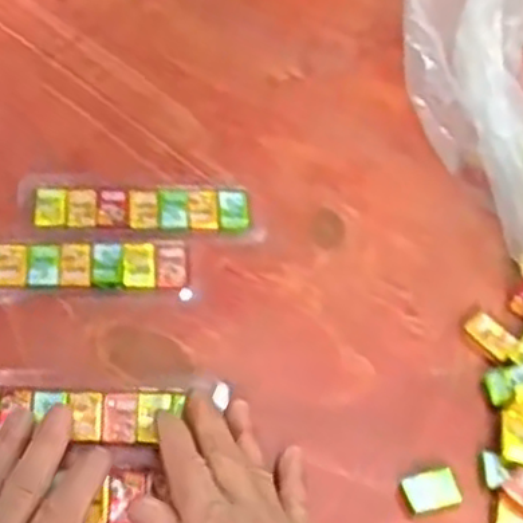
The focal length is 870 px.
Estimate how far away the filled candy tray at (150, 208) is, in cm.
49.0
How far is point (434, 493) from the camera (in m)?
0.41
